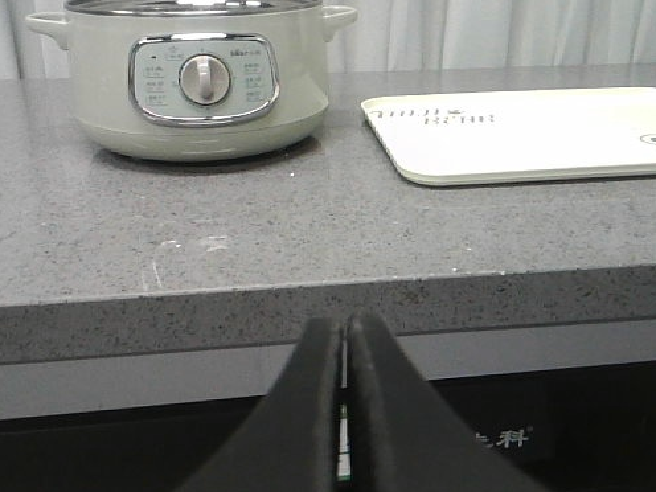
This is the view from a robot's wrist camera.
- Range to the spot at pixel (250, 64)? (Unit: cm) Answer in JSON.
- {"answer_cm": 52.9}
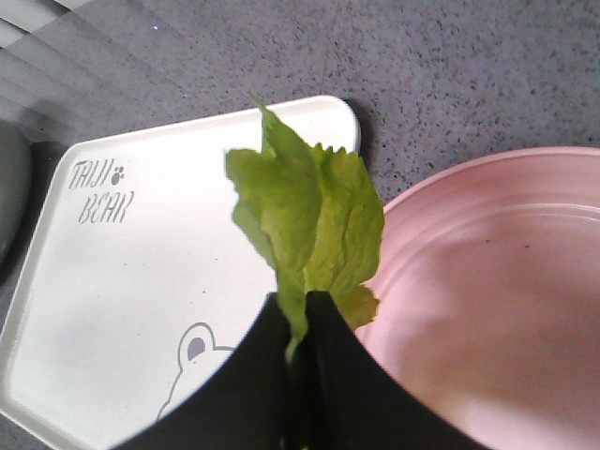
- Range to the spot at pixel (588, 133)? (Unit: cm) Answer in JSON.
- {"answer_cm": 21.0}
